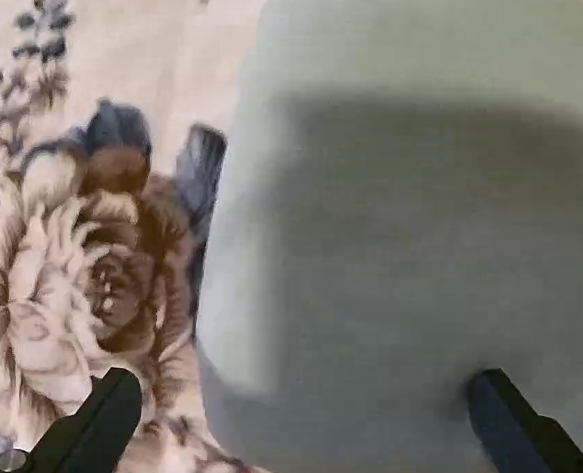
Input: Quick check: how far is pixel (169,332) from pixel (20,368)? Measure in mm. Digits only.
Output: 102
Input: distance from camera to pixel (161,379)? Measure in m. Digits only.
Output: 0.198
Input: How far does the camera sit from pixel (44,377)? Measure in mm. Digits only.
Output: 201
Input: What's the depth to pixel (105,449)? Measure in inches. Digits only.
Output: 3.2
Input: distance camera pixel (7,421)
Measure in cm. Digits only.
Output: 19.6
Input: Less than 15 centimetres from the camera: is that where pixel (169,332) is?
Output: No.
